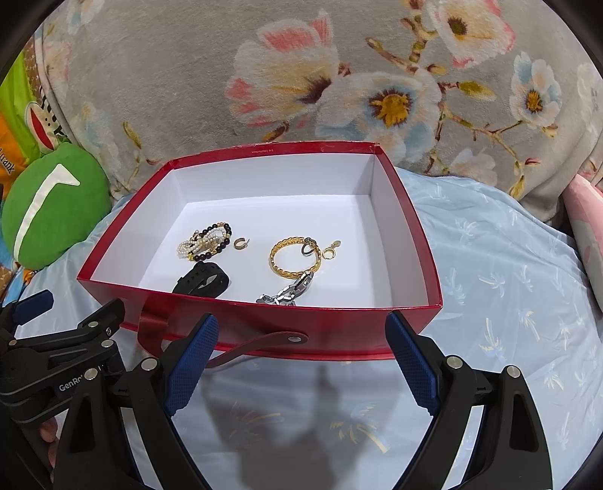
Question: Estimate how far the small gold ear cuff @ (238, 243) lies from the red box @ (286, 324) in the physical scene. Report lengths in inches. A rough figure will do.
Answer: About 7 in, straight-line.

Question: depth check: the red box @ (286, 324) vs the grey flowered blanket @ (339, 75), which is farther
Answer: Probably the grey flowered blanket.

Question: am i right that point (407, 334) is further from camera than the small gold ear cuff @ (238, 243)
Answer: No.

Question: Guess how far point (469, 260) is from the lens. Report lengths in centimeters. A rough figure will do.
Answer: Point (469, 260) sits about 27 cm away.

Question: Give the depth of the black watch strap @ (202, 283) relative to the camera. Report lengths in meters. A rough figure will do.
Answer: That's 0.22 m.

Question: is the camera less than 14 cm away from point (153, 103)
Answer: No.

